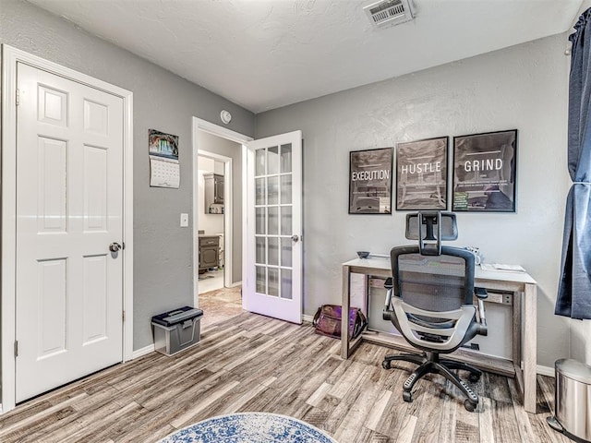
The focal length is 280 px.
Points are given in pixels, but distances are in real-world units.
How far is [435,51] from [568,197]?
151 cm

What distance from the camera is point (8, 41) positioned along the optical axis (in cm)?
174

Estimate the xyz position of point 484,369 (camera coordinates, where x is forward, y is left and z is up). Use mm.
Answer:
(2203, -1491, -1170)

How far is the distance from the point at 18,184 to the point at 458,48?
3359 millimetres

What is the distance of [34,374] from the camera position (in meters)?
1.85

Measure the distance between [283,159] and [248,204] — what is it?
2.42 feet

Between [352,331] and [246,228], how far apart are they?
179 cm

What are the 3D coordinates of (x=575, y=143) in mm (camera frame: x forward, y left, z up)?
(1790, -1798, 501)

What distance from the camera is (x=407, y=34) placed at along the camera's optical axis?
2.14 metres

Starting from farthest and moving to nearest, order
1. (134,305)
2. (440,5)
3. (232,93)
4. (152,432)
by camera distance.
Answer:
(232,93) → (134,305) → (440,5) → (152,432)

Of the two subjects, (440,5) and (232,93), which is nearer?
(440,5)

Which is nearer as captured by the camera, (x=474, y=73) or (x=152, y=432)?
(x=152, y=432)

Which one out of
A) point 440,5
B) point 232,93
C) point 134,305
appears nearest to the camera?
point 440,5

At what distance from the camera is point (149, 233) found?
250 centimetres

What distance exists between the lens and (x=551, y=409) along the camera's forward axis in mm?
1752

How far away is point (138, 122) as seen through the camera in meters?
2.41

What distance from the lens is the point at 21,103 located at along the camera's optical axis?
1781 mm

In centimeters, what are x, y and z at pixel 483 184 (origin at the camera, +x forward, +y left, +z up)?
(235, -158, 32)

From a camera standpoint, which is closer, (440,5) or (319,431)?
(319,431)

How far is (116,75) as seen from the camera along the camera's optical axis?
2.27 m

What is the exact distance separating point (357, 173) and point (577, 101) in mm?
1666

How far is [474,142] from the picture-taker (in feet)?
7.84

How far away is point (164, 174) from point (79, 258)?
965 mm
